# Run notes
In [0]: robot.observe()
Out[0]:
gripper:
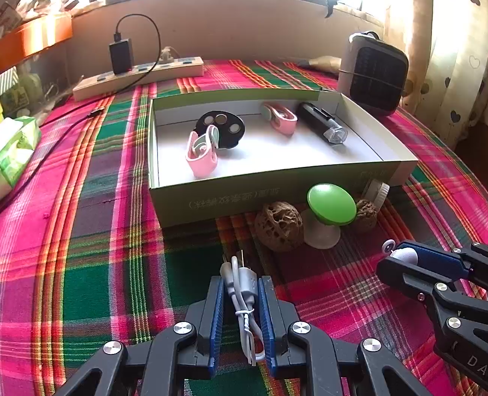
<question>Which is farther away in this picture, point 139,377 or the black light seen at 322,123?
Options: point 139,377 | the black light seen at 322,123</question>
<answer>the black light seen at 322,123</answer>
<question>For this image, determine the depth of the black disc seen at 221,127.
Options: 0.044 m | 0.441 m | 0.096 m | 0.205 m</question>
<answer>0.205 m</answer>
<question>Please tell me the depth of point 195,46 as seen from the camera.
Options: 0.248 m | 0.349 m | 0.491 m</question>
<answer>0.491 m</answer>
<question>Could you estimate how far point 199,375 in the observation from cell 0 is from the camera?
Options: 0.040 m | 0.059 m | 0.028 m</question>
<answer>0.059 m</answer>
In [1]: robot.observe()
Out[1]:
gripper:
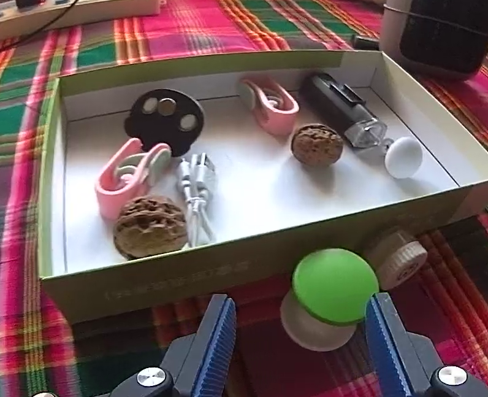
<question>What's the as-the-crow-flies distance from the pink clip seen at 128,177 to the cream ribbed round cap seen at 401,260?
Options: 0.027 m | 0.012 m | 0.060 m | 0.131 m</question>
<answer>0.131 m</answer>
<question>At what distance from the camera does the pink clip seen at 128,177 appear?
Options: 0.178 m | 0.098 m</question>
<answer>0.178 m</answer>
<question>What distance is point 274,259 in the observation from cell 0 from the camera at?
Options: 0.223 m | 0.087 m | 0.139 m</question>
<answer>0.139 m</answer>
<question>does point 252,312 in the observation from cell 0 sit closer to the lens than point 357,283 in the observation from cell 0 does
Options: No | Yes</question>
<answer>Yes</answer>
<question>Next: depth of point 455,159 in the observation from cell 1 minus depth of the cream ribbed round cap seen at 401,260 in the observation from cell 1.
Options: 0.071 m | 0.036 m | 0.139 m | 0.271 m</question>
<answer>0.071 m</answer>
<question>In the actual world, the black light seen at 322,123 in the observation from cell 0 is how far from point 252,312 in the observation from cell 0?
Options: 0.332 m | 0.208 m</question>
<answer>0.208 m</answer>
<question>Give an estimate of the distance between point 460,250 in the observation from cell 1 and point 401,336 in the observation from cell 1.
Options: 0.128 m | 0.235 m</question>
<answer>0.128 m</answer>
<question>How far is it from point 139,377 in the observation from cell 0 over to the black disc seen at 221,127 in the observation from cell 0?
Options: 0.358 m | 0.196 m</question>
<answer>0.196 m</answer>
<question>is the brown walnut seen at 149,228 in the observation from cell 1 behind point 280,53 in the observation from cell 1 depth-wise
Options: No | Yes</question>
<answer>No</answer>
